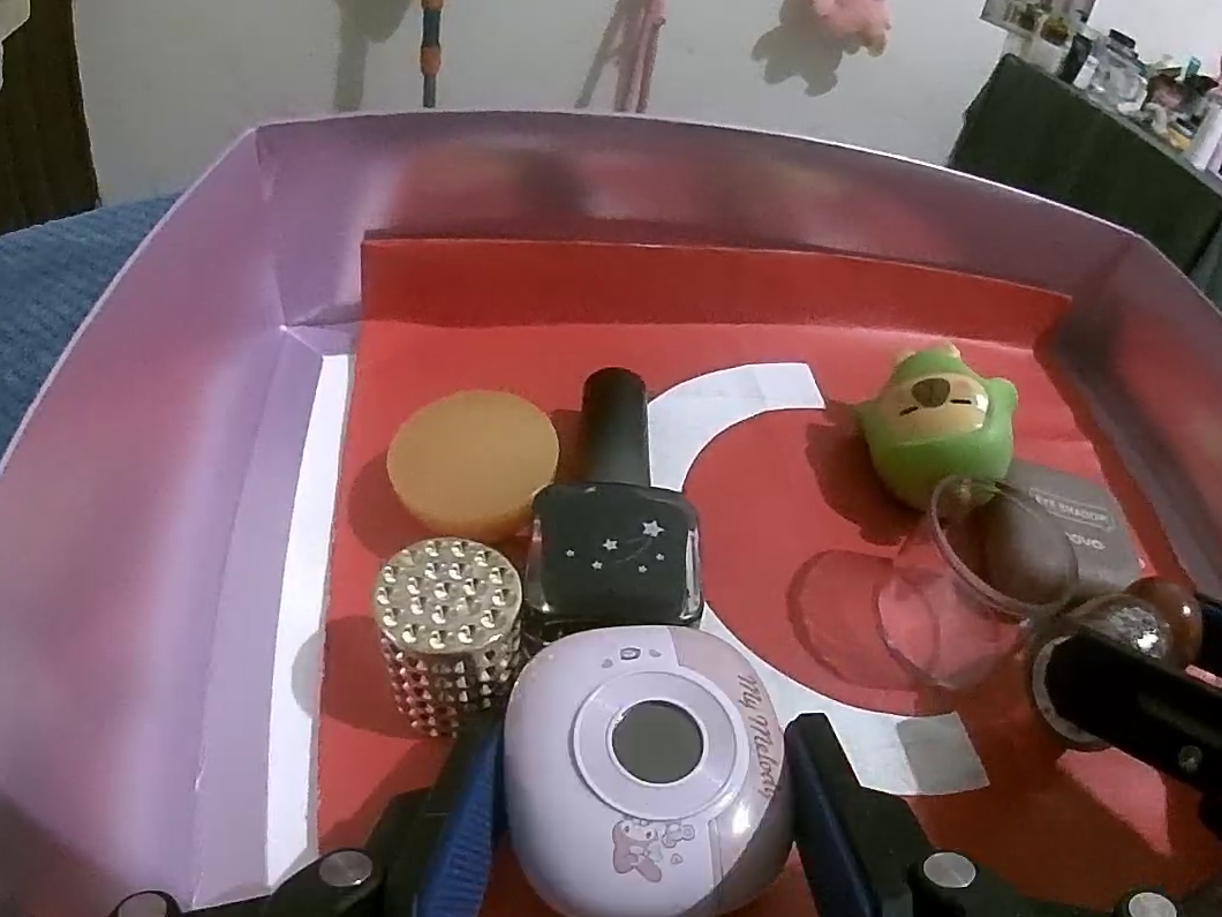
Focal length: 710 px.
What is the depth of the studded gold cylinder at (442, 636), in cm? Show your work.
Actual span ≈ 2.3 cm
Edges: (380, 638), (520, 635)
Span in pixels = √((520 − 380)² + (638 − 635)²) = 140 px
Depth = focal length × actual span / span in pixels = 710 × 2.3 / 140 = 11.7 cm
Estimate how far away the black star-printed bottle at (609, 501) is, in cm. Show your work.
Actual span ≈ 3.1 cm
Edges: (531, 507), (684, 497)
Span in pixels = √((684 − 531)² + (507 − 497)²) = 153 px
Depth = focal length × actual span / span in pixels = 710 × 3.1 / 153 = 14.4 cm
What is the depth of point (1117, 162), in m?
0.927
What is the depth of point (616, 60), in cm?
107.4
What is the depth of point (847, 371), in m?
0.217
